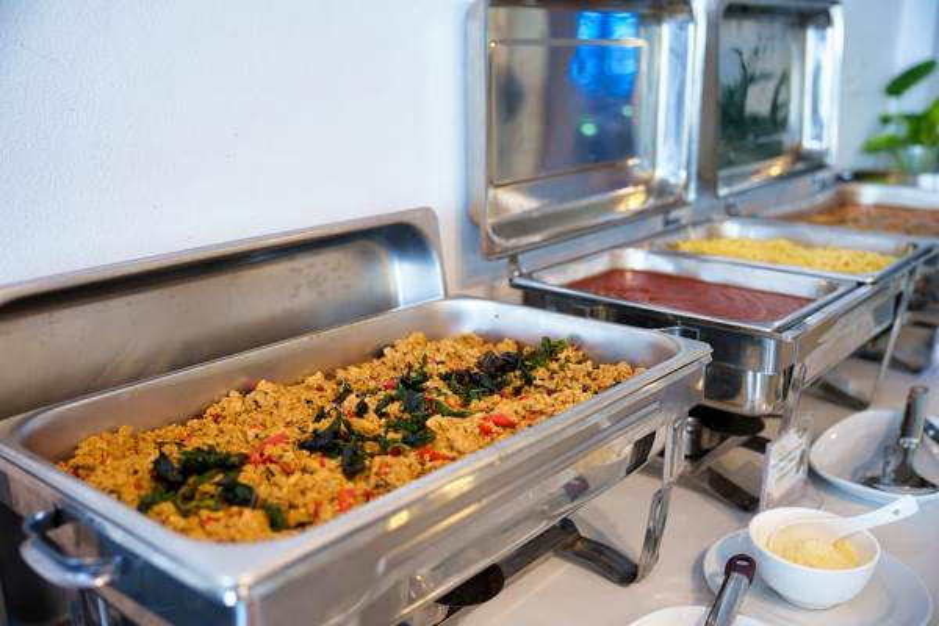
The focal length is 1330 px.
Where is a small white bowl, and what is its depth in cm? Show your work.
Pixel: (808, 576)
Edge pixels: (750, 539), (866, 584)
Apparent span = sqrt((866 - 750)**2 + (584 - 539)**2) = 124 px
Actual span ~ 9.5 cm
Depth = focal length * actual span / apparent span = 1330 * 9.5 / 124 = 101.9 cm
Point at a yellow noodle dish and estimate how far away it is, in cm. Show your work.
Pixel: (789, 254)
Edge pixels: (676, 243), (895, 260)
Apparent span = sqrt((895 - 676)**2 + (260 - 243)**2) = 220 px
Actual span ~ 24.8 cm
Depth = focal length * actual span / apparent span = 1330 * 24.8 / 220 = 149.9 cm
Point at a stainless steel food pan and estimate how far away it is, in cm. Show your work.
Pixel: (734, 343)
Edge pixels: (512, 280), (881, 330)
Apparent span = sqrt((881 - 512)**2 + (330 - 280)**2) = 372 px
Actual span ~ 32.5 cm
Depth = focal length * actual span / apparent span = 1330 * 32.5 / 372 = 116.2 cm
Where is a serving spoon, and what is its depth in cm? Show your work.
Pixel: (847, 523)
Edge pixels: (770, 539), (917, 507)
Apparent span = sqrt((917 - 770)**2 + (539 - 507)**2) = 150 px
Actual span ~ 12.1 cm
Depth = focal length * actual span / apparent span = 1330 * 12.1 / 150 = 107.3 cm
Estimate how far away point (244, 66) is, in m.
1.073
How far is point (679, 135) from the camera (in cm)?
153.3
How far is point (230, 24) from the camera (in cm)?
105.6
